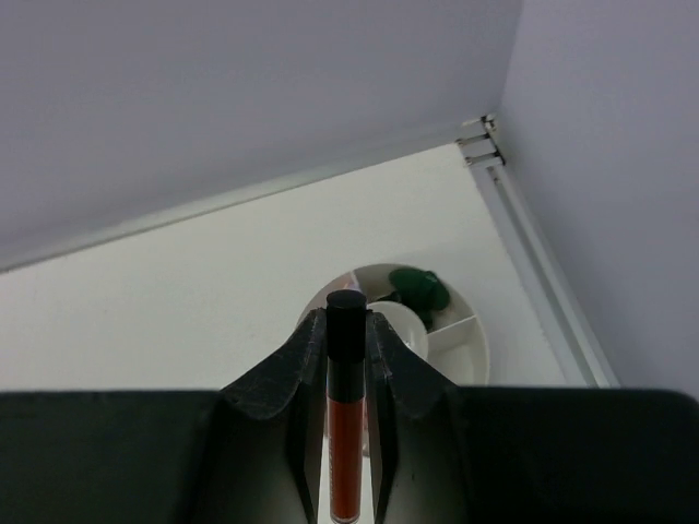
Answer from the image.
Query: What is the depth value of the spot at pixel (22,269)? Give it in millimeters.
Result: 516
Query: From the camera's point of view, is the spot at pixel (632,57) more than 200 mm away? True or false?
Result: true
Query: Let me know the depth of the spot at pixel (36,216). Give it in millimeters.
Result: 507
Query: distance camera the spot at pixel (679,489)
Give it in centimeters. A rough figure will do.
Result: 3
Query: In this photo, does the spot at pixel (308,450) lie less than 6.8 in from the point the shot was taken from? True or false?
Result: true
